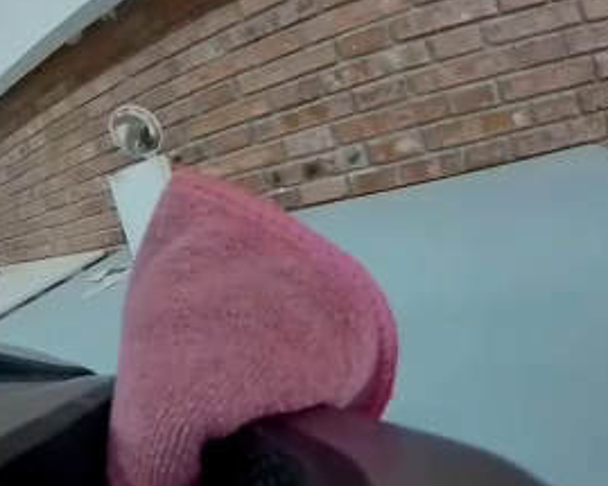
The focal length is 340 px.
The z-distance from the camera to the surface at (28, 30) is 24.5 in.
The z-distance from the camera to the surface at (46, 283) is 28.3 in.
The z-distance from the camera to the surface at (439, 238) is 19.0 in.
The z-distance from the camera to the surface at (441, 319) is 12.4 in.
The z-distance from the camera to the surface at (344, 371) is 3.8 in.
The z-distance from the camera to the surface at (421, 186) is 29.4 in.
